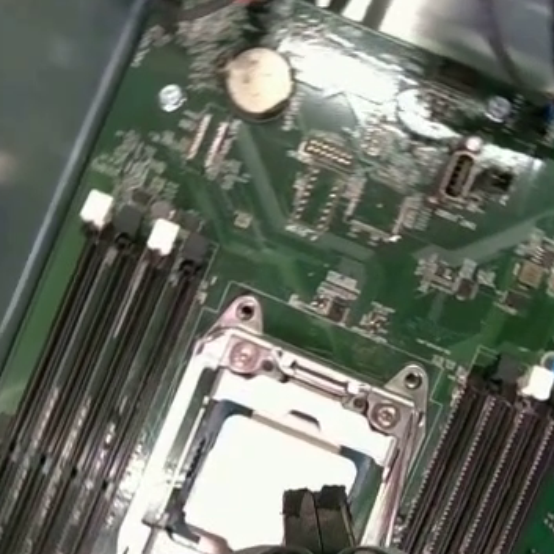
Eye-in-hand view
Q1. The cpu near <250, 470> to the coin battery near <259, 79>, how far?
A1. About 117mm

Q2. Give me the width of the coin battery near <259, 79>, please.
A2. About 20mm

